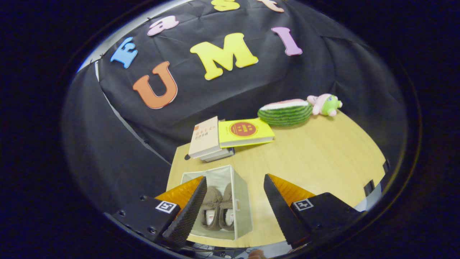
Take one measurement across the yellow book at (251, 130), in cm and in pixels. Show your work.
Real size: about 27.1 cm
Opposite edges: (218, 134), (271, 129)
Apparent size = sqrt((271 - 218)^2 + (134 - 129)^2) = 53 px
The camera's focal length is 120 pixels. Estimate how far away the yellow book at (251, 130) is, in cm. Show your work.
Distance = focal length * real size / apparent size = 120 * 27.1 / 53 = 61.4 cm
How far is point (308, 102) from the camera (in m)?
0.55
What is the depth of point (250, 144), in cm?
55.0
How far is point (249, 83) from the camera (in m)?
0.72
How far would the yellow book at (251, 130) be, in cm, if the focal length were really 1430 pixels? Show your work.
Distance = focal length * real size / apparent size = 1430 * 27.1 / 53 = 731.2 cm
